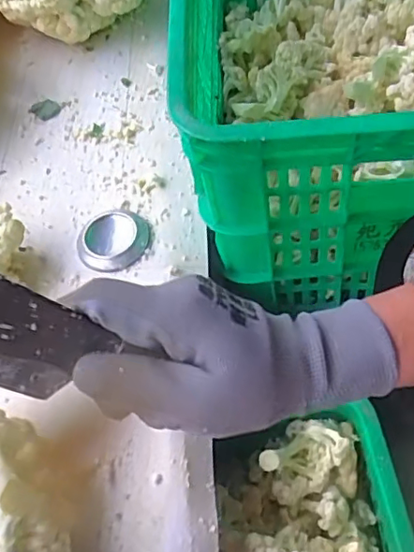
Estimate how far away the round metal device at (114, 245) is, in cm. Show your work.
Edge pixels: (77, 241), (151, 241)
Actual size ≈ 6.7 cm
Size in pixels = 151 − 77 = 74 px
Focal length ≈ 560 px
Distance = focal length × actual size ÷ size in pixels = 560 × 6.7 ÷ 74 = 50.7 cm
